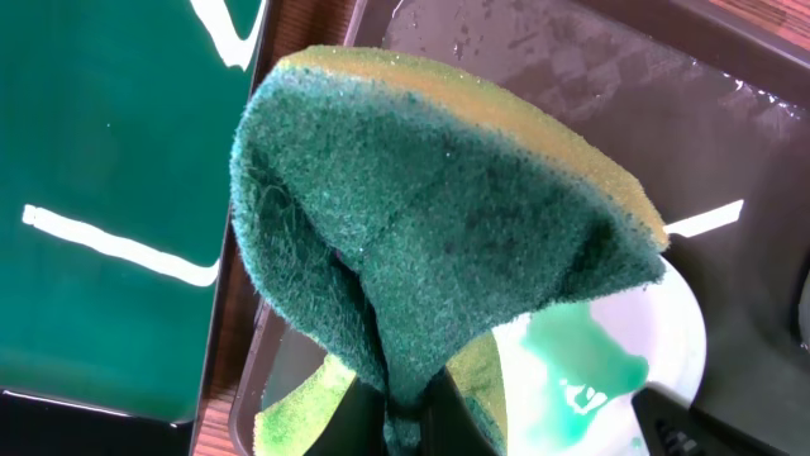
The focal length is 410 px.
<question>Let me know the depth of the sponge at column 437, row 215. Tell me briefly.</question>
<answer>In camera coordinates, the sponge at column 437, row 215 has a depth of 63 mm.</answer>
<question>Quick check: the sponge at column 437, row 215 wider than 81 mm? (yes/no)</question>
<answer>No</answer>
